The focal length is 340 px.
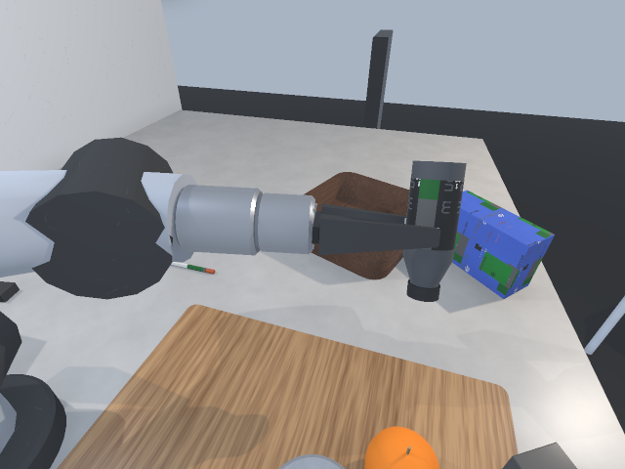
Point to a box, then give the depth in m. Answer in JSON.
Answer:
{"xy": [498, 245], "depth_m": 0.497}

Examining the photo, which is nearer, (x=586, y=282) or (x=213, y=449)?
(x=213, y=449)

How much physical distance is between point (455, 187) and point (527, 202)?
2399 millimetres

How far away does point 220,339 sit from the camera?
0.444 m

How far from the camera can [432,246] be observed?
29.2cm

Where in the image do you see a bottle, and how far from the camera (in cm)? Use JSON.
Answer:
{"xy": [433, 211], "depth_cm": 29.4}

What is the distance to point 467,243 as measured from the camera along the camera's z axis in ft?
1.789

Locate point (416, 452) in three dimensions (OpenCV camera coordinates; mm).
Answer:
(87, 182, 285)

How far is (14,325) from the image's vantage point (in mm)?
317

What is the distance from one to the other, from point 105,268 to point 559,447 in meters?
0.437

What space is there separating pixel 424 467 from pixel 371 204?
1.716 feet

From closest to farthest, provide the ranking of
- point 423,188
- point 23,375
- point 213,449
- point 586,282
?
1. point 423,188
2. point 213,449
3. point 23,375
4. point 586,282

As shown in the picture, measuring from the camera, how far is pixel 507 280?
19.71 inches

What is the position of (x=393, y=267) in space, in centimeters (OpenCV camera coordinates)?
(13.2, 5.4, 56.2)

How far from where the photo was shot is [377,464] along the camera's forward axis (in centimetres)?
28.5

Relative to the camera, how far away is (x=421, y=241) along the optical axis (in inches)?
11.40

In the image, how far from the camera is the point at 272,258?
0.583m

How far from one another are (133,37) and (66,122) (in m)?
0.358

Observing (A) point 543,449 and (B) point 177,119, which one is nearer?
(A) point 543,449
